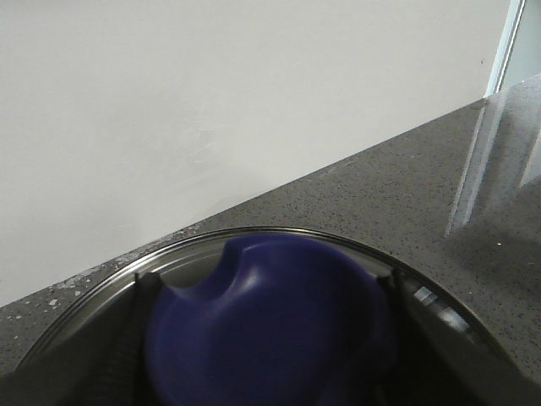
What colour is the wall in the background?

The wall is white.

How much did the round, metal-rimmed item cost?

I can't tell its cost from the photo.

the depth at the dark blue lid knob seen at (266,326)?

95 mm

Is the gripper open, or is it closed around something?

The gripper looks closed around the rounded object between its fingers.

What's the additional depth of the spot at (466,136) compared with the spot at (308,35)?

142 mm

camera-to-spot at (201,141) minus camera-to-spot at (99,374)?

336 mm

